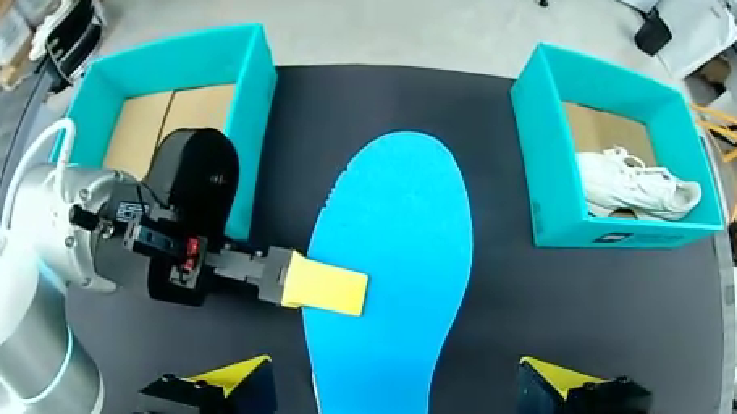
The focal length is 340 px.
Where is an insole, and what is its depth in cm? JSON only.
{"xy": [395, 222], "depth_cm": 17.9}
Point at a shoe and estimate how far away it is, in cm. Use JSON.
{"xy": [618, 180], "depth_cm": 45.3}
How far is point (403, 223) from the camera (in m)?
0.18
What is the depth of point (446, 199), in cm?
18.1
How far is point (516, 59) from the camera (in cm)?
161.1
